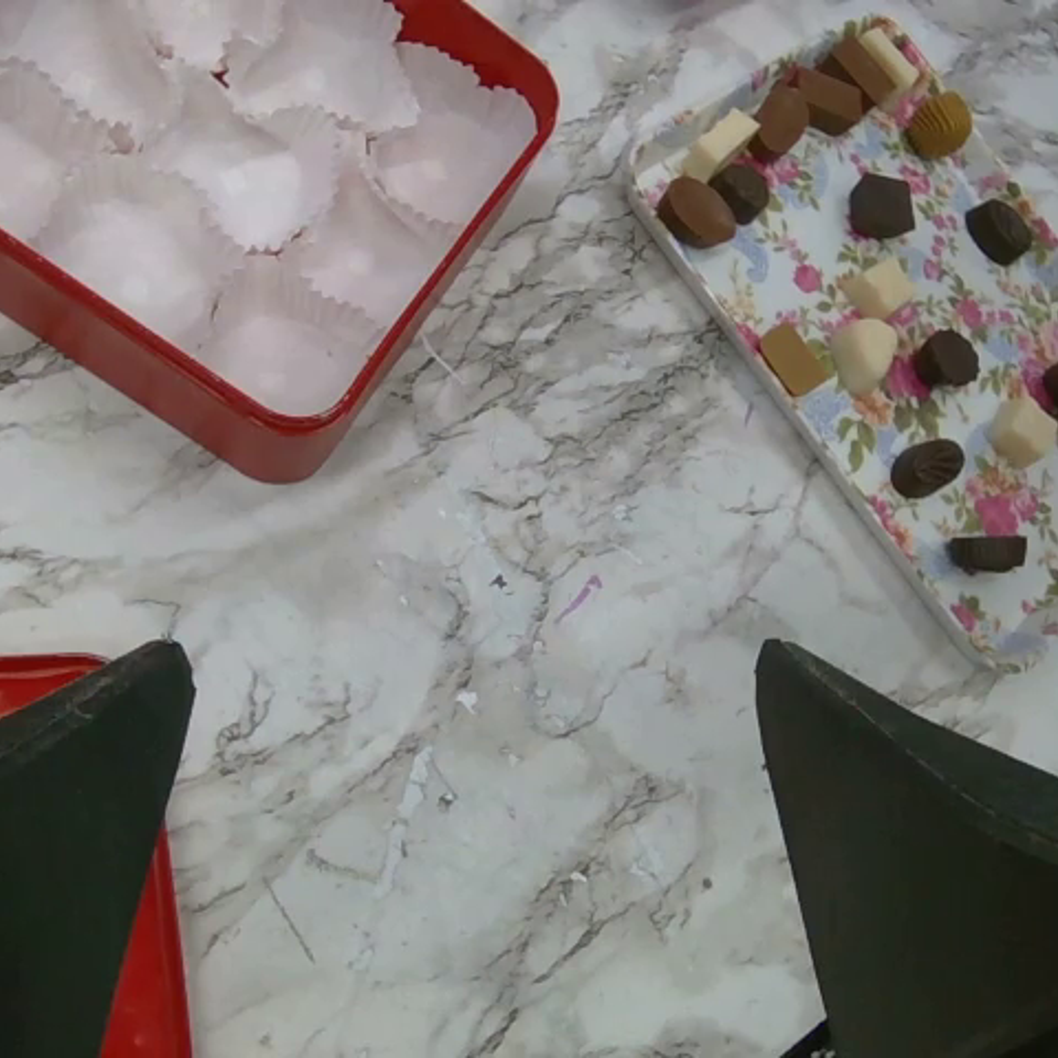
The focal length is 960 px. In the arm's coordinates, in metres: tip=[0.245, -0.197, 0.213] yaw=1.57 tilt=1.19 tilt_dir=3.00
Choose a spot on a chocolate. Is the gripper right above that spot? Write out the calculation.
Chocolate: at (931, 463)
Going straight down, the gripper lands at: (302, 754)
Gap right in the image ≈ 0.271 m
Gap up in the image ≈ 0.131 m
Image right, in the arm's axes = (cos(yaw), sin(yaw)) = (cos(1.57), sin(1.57)) = (0.001, 1.000)
Image up, in the arm's axes = (-sin(yaw), cos(yaw)) = (-1.000, 0.001)
Move = gap right × image right + gap up × image up = 0.271 × (0.001, 1.000) + 0.131 × (-1.000, 0.001) = (-0.131, 0.271) m
Target = tip + move = (0.245, -0.197) + (-0.131, 0.271) = (0.114, 0.074) m
Length of the move = √((-0.131)² + 0.271²) = 0.301 m
Lined up (within 0.02 m)? 0.301 ≥ 0.02, so no
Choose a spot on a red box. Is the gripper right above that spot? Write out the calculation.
Red box: at (276, 446)
Going straight down, the gripper lands at: (302, 754)
Gap right in the image ≈ -0.019 m
Gap up in the image ≈ 0.094 m
Image right, in the arm's axes = (cos(yaw), sin(yaw)) = (cos(1.57), sin(1.57)) = (0.001, 1.000)
Image up, in the arm's axes = (-sin(yaw), cos(yaw)) = (-1.000, 0.001)
Move = gap right × image right + gap up × image up = -0.019 × (0.001, 1.000) + 0.094 × (-1.000, 0.001) = (-0.094, -0.019) m
Target = tip + move = (0.245, -0.197) + (-0.094, -0.019) = (0.151, -0.216) m
Length of the move = √((-0.094)² + (-0.019)²) = 0.096 m
Lined up (within 0.02 m)? 0.096 ≥ 0.02, so no
